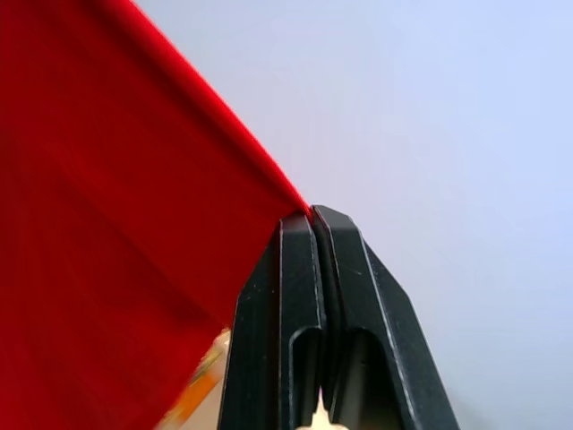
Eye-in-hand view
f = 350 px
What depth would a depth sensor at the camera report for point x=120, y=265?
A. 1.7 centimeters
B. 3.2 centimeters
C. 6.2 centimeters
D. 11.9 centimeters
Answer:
D
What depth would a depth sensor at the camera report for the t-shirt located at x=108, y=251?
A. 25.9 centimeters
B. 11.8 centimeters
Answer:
B
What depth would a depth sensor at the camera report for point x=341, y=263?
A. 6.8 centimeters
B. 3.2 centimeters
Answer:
A
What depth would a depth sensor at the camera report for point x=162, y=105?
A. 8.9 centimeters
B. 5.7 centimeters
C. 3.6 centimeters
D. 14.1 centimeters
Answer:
A
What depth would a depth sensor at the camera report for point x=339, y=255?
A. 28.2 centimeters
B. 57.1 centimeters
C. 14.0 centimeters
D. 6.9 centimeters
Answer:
D
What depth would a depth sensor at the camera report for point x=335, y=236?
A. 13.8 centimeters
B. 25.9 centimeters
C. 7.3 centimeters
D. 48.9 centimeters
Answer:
C
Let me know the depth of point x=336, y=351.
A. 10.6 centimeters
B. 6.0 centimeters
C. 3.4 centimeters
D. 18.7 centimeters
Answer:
B
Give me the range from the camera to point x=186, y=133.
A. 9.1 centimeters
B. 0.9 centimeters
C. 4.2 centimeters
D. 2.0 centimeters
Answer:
A
